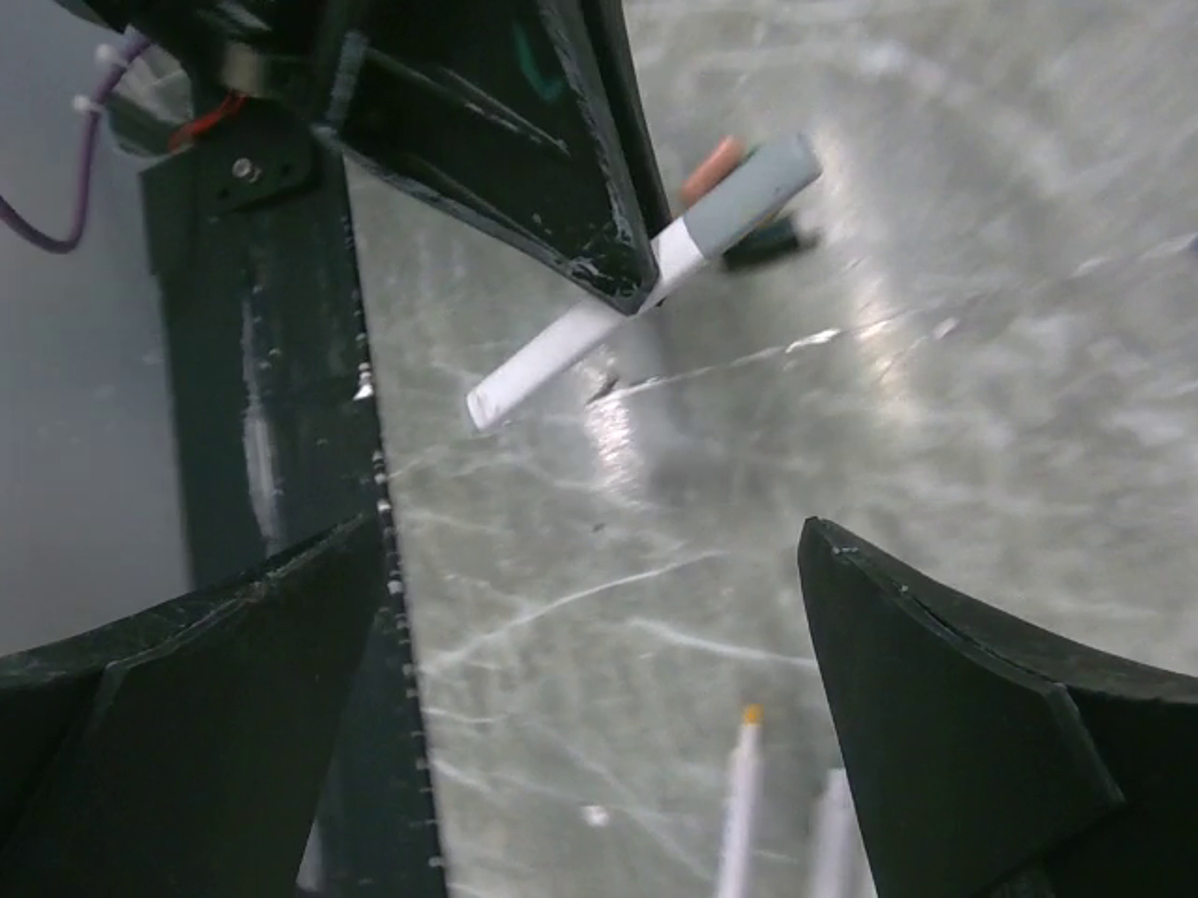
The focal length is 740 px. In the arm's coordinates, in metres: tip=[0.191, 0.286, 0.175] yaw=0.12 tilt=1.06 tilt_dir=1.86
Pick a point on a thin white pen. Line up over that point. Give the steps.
Thin white pen: at (745, 756)
Going straight down, the gripper lands at: (718, 549)
Offset right in the image ≈ 0.010 m
Offset up in the image ≈ -0.080 m
Image right, in the arm's axes = (cos(yaw), sin(yaw)) = (cos(0.12), sin(0.12)) = (0.993, 0.120)
Image up, in the arm's axes = (-sin(yaw), cos(yaw)) = (-0.120, 0.993)
Move = offset right · image right + offset up · image up = 0.010 · (0.993, 0.120) + (-0.080) · (-0.120, 0.993) = (0.020, -0.078) m
Goal = tip + move = (0.191, 0.286) + (0.020, -0.078) = (0.211, 0.208) m
Distance to move = √(0.020² + (-0.078)²) = 0.081 m
Already lined up (within 0.02 m)? 0.081 ≥ 0.02, so no
